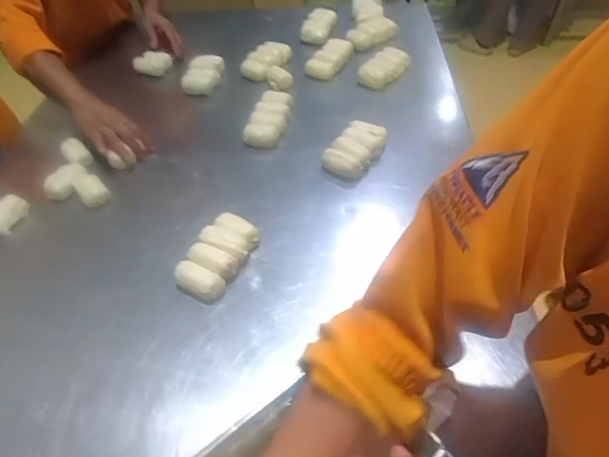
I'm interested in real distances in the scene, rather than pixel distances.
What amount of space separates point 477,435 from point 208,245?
452mm

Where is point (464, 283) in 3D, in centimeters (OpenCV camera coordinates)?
(10.1, 3.5, 24.4)

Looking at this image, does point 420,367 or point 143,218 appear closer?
point 420,367

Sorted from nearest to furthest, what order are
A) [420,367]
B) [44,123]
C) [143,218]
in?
[420,367], [143,218], [44,123]

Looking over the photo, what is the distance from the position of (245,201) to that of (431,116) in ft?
2.258

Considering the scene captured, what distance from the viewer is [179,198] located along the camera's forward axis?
76.1 cm

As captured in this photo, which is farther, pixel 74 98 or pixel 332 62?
pixel 332 62

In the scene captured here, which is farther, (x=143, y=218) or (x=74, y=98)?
(x=74, y=98)

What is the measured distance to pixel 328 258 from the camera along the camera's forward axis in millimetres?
644

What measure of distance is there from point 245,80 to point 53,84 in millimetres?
444

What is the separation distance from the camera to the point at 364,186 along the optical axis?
719 millimetres

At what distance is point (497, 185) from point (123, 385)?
529 millimetres

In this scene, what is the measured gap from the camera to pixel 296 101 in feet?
2.975

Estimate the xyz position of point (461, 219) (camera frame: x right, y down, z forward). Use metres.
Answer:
(0.096, -0.005, 0.237)

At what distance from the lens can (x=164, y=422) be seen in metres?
0.507

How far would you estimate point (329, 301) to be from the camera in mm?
598

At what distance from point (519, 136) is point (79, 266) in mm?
666

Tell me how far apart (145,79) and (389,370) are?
1.109 m

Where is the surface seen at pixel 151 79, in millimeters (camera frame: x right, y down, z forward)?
(-440, -428, 1106)

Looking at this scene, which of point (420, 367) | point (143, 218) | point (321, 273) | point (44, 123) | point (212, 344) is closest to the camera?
point (420, 367)

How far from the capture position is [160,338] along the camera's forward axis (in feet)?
1.866

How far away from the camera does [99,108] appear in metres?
0.804

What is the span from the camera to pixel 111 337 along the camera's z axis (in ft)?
1.859
